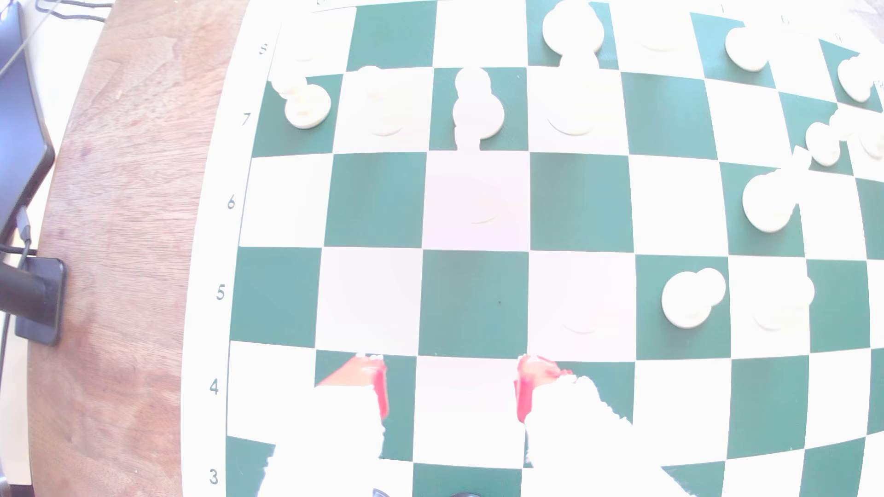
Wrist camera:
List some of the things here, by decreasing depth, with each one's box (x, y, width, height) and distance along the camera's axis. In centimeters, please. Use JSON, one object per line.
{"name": "white chess piece", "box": [278, 6, 44, 56], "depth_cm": 23.0}
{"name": "white chess piece", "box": [357, 66, 56, 70], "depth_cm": 21.6}
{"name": "white chess piece", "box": [271, 68, 60, 61], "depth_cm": 21.4}
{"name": "white chess piece", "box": [547, 51, 55, 85], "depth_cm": 20.9}
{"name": "white chess piece", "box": [452, 67, 53, 83], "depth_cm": 20.8}
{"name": "white chess piece", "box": [725, 27, 43, 45], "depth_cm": 20.4}
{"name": "white chess piece", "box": [453, 176, 51, 49], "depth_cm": 20.4}
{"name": "green and white chessboard", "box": [181, 0, 703, 497], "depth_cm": 20.3}
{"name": "white chess piece", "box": [837, 56, 36, 47], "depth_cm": 19.7}
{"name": "white chess piece", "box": [805, 122, 35, 45], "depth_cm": 19.2}
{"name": "white chess piece", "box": [553, 292, 50, 43], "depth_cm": 19.1}
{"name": "white chess piece", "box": [742, 146, 69, 87], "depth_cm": 18.9}
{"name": "white chess piece", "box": [661, 268, 65, 61], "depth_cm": 18.6}
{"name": "white chess piece", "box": [753, 276, 62, 55], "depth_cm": 18.4}
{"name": "white chess piece", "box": [829, 107, 28, 34], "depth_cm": 17.3}

